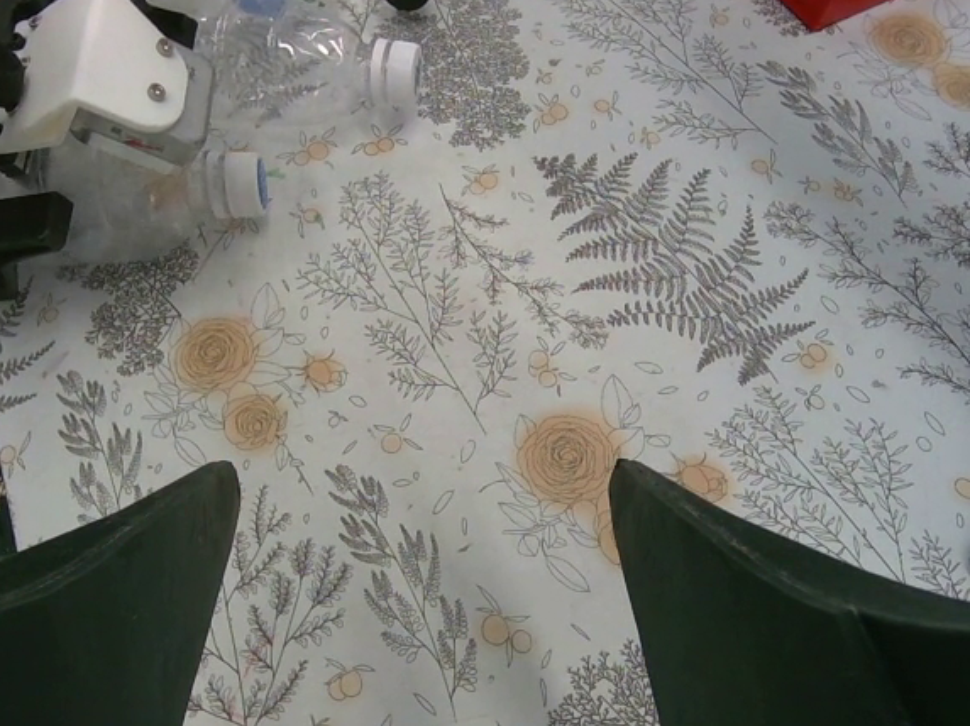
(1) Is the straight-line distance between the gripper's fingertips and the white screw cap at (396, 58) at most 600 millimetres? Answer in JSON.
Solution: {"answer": true}
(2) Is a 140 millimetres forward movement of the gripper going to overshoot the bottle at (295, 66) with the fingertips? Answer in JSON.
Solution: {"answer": false}
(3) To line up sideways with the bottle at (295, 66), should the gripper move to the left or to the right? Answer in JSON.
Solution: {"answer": "left"}
